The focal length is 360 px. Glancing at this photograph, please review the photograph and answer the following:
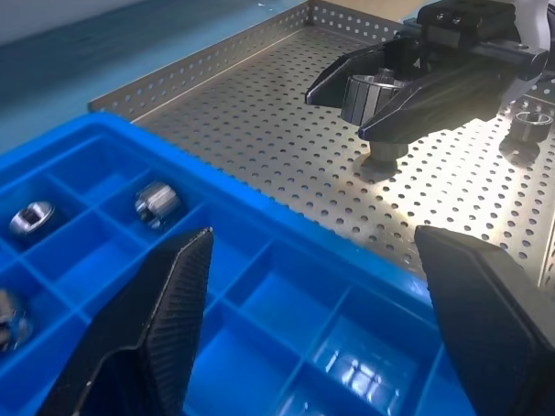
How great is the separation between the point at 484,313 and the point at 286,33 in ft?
1.807

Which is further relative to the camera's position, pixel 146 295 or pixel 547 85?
pixel 547 85

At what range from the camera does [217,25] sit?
0.555 metres

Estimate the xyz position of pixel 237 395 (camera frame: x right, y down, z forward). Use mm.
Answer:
(-22, 103, 197)

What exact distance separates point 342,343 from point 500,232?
0.174 m

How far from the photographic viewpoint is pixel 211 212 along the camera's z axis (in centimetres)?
25.5

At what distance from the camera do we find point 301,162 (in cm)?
35.0

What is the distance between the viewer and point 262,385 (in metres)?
0.201

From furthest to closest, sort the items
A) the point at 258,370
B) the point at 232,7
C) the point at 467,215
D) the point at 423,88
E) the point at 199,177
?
the point at 232,7
the point at 467,215
the point at 199,177
the point at 258,370
the point at 423,88

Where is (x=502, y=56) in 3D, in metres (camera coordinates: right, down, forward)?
(0.104, -0.070, 0.166)

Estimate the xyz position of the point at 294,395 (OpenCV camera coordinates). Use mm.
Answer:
(9, 102, 194)

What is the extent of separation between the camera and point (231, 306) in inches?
7.81

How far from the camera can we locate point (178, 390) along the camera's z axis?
0.072m

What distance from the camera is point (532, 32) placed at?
0.179m

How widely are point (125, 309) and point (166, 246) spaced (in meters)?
0.021

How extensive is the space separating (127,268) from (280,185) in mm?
156

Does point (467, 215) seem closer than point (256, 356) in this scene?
No

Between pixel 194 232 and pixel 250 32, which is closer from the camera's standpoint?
pixel 194 232

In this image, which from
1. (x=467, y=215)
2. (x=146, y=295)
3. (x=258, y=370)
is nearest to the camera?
(x=146, y=295)

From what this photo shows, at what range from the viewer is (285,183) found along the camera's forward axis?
0.328 m

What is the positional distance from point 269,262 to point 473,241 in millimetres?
166

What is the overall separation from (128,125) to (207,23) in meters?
0.358

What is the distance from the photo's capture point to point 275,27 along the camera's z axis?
52.1cm
